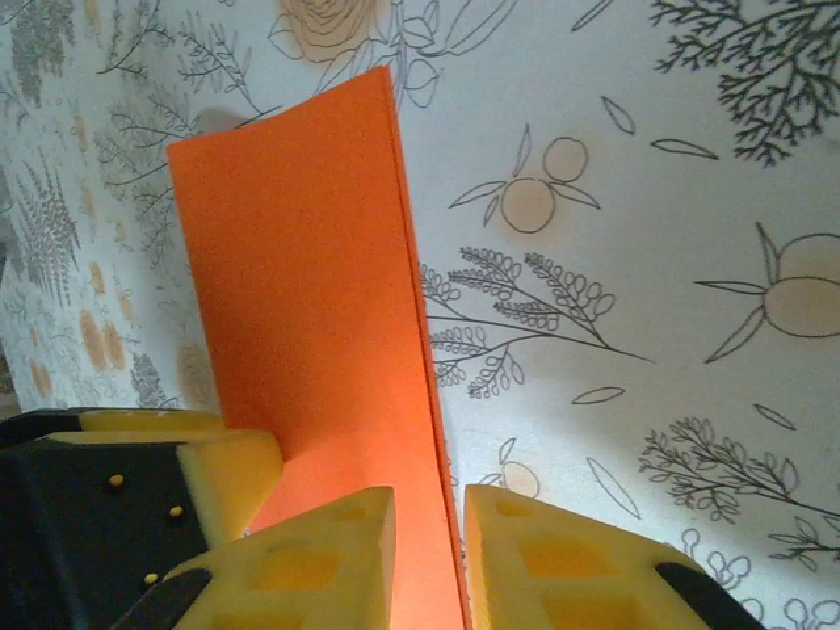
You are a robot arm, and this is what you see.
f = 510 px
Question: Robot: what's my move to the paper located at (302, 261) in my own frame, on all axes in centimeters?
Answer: left 3.5, then up 2.4, then forward 6.8

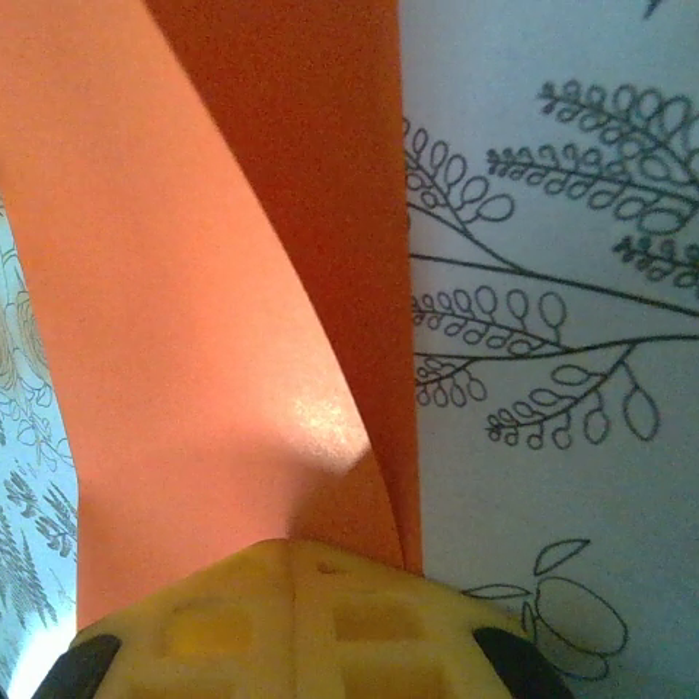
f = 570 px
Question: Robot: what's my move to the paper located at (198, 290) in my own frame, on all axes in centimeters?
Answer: left 1.5, then up 4.3, then forward 1.2

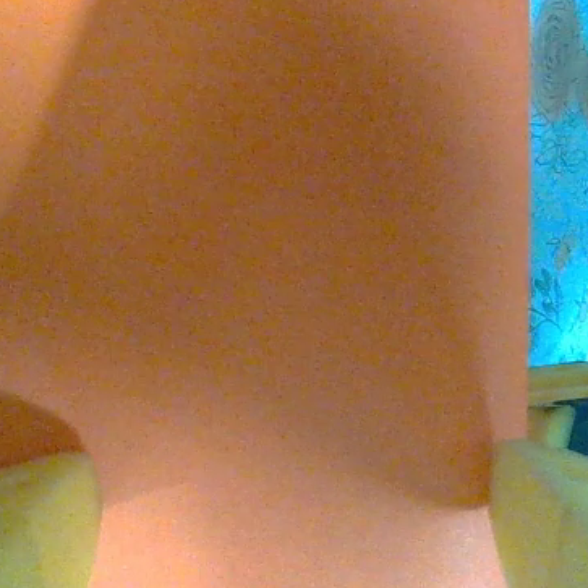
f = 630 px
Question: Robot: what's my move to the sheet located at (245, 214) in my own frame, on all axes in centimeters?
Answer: left 0.7, then up 3.8, then forward 1.0

